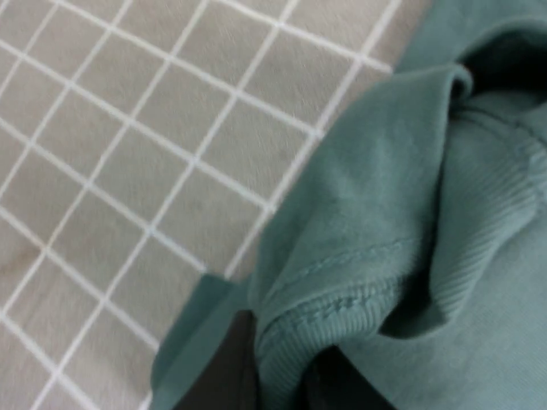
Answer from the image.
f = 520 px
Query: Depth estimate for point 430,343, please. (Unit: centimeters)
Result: about 15.9 cm
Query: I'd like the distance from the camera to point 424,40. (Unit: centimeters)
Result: about 23.3 cm
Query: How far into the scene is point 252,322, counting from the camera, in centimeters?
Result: about 10.5 cm
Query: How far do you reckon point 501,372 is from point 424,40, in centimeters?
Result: about 14.5 cm
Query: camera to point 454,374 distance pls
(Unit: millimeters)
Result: about 157 mm
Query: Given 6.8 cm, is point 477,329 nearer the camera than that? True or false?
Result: false
